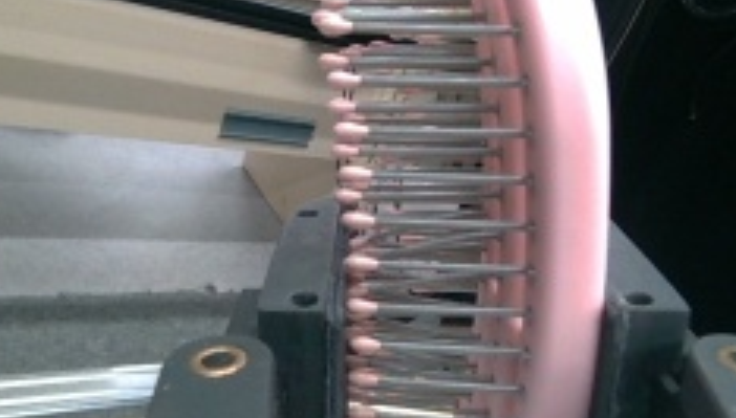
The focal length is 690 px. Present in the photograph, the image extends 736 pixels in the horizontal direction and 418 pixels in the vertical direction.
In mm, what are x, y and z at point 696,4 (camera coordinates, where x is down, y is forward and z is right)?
(-390, 1299, 628)

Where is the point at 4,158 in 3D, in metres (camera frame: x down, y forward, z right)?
(-0.126, 1.709, -0.912)

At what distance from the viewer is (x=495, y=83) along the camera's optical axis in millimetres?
85

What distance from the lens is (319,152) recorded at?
1.570 m

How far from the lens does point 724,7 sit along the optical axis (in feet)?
4.168

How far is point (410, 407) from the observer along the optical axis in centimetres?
9.5

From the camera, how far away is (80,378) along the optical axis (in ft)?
3.933

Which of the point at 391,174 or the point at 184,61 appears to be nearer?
the point at 391,174

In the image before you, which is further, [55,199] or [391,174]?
[55,199]

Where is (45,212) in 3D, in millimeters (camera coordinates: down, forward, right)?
(7, 1575, -745)

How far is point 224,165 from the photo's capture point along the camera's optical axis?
82.26 inches

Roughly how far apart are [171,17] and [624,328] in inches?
50.54

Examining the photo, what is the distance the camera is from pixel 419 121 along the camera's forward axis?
9.5 cm

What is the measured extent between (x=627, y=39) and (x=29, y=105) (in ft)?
3.638

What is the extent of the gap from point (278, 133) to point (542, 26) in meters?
1.438

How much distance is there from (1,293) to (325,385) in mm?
1419

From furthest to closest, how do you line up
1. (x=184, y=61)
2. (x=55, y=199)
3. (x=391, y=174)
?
(x=55, y=199)
(x=184, y=61)
(x=391, y=174)

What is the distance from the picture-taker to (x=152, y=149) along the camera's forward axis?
2.022 m

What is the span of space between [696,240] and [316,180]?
2.898 ft

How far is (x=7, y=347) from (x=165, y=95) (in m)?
0.543

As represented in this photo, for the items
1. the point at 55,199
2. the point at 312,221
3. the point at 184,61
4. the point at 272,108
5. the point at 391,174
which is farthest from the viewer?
the point at 55,199

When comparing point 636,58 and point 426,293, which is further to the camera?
point 636,58

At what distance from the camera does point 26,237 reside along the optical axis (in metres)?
1.480
